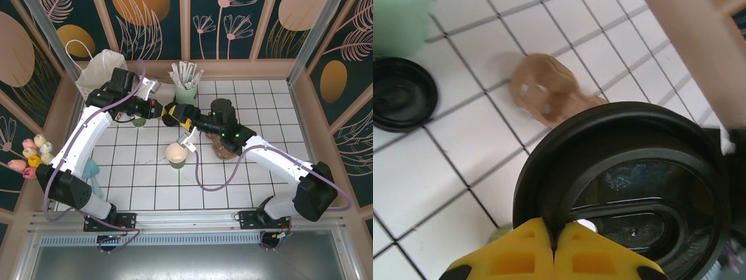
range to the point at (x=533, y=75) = 42.3 centimeters.
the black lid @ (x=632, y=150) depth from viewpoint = 8.3 centimeters.
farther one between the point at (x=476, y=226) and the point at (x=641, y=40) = The point at (x=641, y=40).
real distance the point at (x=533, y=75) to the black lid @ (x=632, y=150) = 36.1 centimeters.
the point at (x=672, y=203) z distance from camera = 10.0 centimeters.
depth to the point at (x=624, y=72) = 55.3 centimeters.
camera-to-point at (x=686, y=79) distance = 66.2 centimeters.
